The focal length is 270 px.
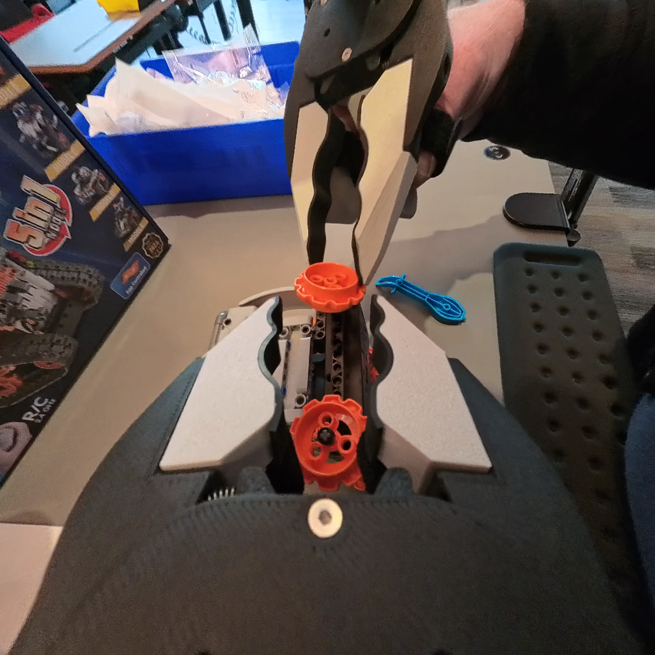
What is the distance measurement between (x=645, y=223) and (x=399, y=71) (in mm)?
2285

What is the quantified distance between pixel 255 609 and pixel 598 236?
218.4cm

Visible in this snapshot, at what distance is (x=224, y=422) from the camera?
2.78 inches

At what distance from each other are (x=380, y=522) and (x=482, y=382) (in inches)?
9.64

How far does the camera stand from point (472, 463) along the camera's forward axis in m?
0.062

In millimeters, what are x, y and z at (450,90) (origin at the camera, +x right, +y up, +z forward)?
(65, 125, 145)

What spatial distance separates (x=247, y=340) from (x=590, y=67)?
27.3 centimetres

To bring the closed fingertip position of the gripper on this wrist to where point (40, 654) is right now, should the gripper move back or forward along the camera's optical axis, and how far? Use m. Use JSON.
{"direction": "back", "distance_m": 0.113}

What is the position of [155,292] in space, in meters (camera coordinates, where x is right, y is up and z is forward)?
(-0.212, 0.043, 0.339)

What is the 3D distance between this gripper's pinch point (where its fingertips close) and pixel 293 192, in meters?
0.073

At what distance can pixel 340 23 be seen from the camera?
0.144 metres

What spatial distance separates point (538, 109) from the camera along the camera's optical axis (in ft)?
0.636

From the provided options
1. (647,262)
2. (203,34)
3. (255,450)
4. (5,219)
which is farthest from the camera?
(203,34)

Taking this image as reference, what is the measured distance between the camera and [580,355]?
0.777 feet

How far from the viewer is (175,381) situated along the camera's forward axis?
3.29 inches

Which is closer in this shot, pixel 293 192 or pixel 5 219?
pixel 293 192

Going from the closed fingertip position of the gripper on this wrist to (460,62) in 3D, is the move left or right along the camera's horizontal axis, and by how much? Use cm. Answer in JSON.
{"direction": "right", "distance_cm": 7.0}

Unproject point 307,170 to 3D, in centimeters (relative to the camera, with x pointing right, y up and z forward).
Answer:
(-1.2, 9.4, 16.3)

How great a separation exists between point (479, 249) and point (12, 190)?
442mm

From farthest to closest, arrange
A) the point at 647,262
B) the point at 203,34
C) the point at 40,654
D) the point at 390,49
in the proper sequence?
the point at 203,34 → the point at 647,262 → the point at 390,49 → the point at 40,654

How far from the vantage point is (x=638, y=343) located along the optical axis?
0.223 metres

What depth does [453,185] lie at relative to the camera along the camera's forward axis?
0.379 m

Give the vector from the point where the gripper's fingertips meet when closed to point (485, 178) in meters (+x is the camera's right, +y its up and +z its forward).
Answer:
(0.219, 0.190, 0.228)

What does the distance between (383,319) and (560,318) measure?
23.8 cm

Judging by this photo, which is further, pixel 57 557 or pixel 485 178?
pixel 485 178

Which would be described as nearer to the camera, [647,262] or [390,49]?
[390,49]

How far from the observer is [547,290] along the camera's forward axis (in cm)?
26.9
